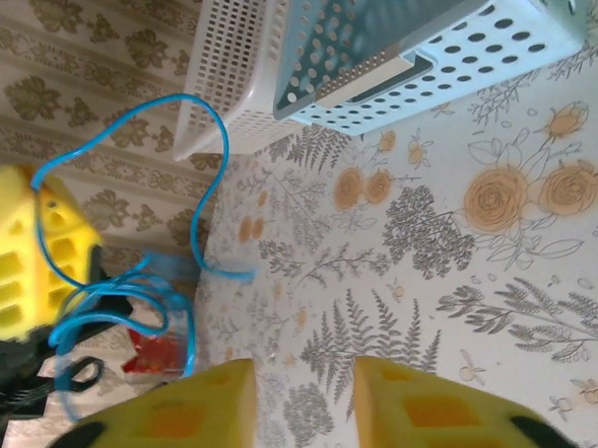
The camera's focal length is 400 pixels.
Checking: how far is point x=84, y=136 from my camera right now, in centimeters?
About 63.2 cm.

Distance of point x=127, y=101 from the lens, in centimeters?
About 66.1 cm.

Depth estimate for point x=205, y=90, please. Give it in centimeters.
About 55.8 cm.

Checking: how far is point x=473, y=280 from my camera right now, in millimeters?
About 237 mm.

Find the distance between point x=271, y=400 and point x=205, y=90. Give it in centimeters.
About 41.3 cm.

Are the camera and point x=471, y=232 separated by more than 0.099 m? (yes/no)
Yes.

